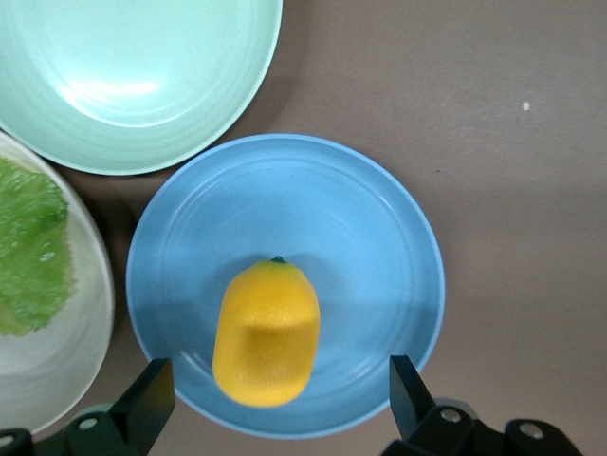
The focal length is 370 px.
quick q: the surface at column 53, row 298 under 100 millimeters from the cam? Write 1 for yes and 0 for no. 0
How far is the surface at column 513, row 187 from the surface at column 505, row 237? 33 millimeters
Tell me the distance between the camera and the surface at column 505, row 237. 237 millimeters
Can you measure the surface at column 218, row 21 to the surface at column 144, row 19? 44 millimeters
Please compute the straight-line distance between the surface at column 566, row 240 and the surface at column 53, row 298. 341 millimeters
